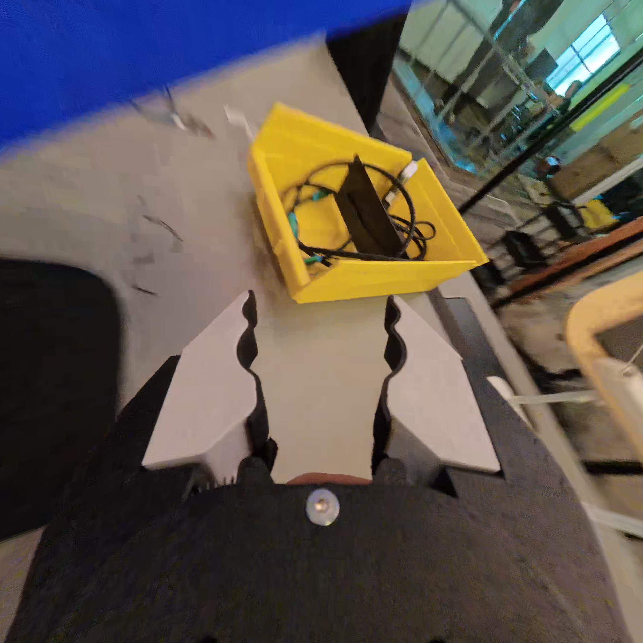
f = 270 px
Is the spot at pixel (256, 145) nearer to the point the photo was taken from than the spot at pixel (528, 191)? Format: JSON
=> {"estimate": true}
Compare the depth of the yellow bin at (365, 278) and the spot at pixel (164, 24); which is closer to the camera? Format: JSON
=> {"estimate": "spot at pixel (164, 24)"}
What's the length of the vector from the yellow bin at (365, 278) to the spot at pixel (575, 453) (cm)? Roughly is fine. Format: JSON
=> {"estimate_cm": 237}
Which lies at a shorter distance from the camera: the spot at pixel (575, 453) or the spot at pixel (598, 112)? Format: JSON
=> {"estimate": "spot at pixel (575, 453)"}
